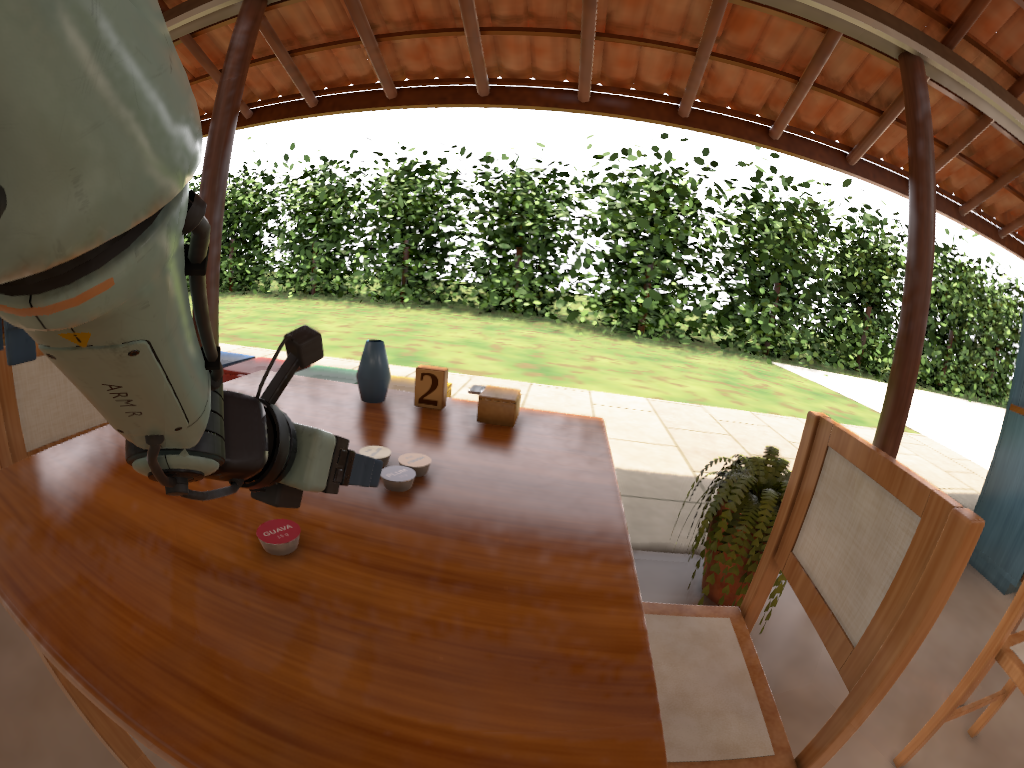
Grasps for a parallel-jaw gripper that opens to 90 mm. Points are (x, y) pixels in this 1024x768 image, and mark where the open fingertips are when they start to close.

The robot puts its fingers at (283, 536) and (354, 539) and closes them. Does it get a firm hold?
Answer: No

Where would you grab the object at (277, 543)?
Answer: [[248, 545], [311, 539]]

